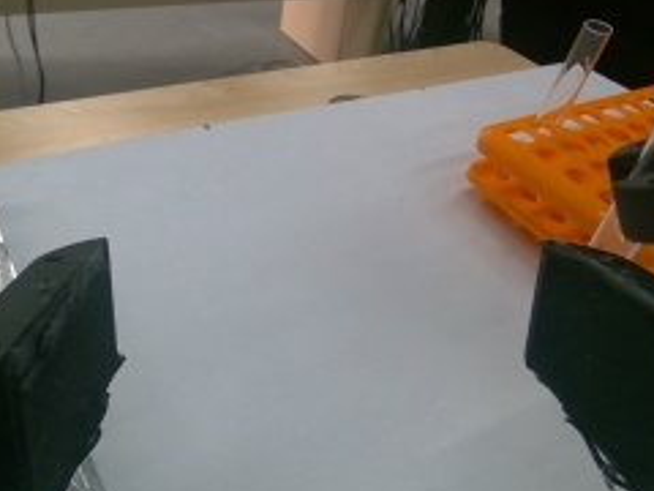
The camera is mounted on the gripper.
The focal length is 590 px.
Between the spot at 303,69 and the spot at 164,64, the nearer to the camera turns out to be the spot at 303,69.
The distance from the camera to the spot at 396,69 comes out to 23.0 inches.
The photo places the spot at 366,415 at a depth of 10.0 inches.
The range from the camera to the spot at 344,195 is 14.8 inches.
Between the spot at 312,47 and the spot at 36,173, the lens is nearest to the spot at 36,173.
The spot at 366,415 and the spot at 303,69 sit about 15.1 inches from each other.
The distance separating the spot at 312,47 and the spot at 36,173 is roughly 76.6 inches.
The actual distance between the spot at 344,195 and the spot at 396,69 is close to 10.1 inches.
